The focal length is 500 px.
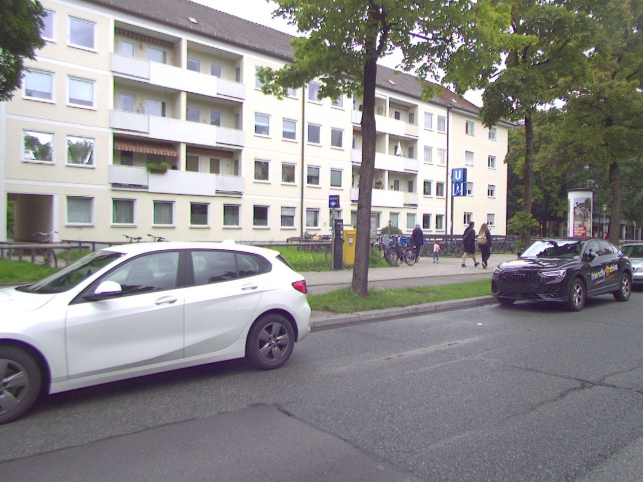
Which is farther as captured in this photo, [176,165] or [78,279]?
[176,165]

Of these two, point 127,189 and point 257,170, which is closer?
point 127,189

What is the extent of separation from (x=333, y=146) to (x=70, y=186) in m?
18.1

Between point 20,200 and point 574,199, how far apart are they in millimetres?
34025

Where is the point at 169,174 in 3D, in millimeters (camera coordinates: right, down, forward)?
(-8672, -3652, 29180)

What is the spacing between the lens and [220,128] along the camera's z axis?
1227 inches

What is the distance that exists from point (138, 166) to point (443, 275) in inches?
753

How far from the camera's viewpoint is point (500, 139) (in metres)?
52.1

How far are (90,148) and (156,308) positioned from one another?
2457 centimetres

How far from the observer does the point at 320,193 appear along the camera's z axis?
3657 centimetres

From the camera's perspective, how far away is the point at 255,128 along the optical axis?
38.8 metres

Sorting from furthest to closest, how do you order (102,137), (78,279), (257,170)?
(257,170) → (102,137) → (78,279)

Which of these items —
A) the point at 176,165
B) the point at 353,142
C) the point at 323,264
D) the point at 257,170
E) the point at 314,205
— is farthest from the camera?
the point at 353,142

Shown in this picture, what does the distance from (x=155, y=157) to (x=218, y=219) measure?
512cm

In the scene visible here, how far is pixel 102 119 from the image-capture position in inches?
1059

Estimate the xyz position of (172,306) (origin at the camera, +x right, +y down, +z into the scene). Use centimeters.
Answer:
(-149, 62, 511)

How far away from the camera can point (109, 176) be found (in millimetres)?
27168

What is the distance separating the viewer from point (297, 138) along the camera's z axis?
35.2 m

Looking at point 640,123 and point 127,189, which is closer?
point 640,123

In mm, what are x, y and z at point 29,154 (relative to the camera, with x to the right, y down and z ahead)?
(-14064, -4024, 24909)

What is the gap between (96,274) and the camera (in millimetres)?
4841

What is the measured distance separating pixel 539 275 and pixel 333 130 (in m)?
30.8

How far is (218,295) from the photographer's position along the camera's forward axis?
5.43 metres
